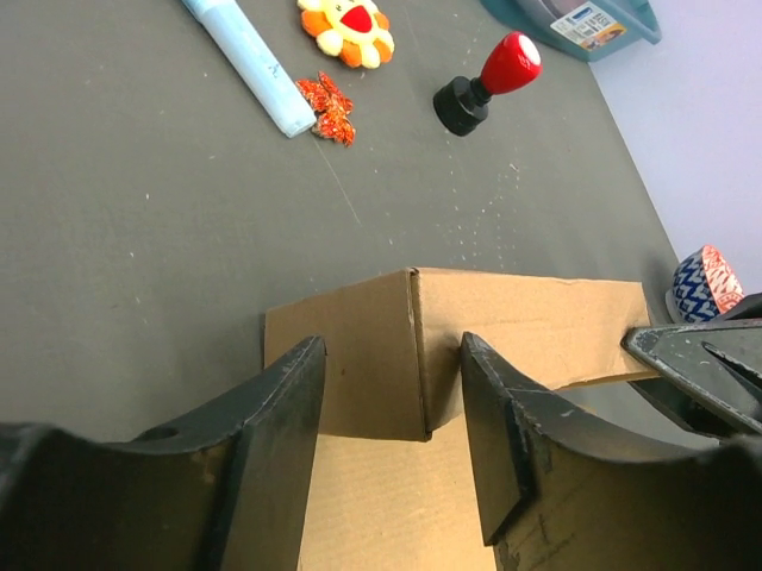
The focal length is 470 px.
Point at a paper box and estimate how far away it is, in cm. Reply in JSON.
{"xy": [393, 327], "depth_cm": 14.3}
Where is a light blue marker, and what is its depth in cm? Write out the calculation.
Location: (226, 23)
Edge pixels: (237, 71), (267, 47)
Size in pixels = sqrt((267 - 237)^2 + (71 - 47)^2) = 38 px
Actual size ≈ 2.0 cm
Distance = focal length * actual size / size in pixels = 470 * 2.0 / 38 = 24.7 cm
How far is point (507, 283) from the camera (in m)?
0.173
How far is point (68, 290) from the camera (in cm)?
16.5
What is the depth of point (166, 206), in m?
0.198
